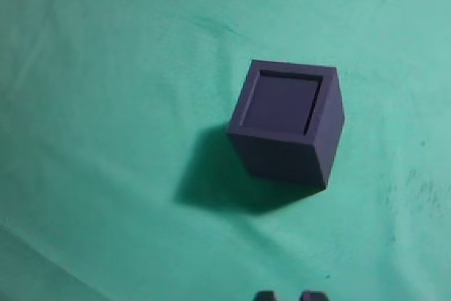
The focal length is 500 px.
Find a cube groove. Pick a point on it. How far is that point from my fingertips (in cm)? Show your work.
Where the fingertips would meet: pixel (284, 287), depth ≈ 12.1 cm
Cube groove: pixel (287, 123), depth ≈ 42.5 cm
Forward = object depth − fingertip depth = 42.5 − 12.1 = 30.4 cm
Right of the fingertips ≈ 0.0 cm
Down from the fingertips ≈ -7.6 cm
Total distance = √(forward² + right² + down²) = √(30.4² + 0.0² + (-7.6)²) = 31.3 cm
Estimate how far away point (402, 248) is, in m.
0.44
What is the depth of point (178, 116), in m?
0.55
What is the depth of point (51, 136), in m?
0.58
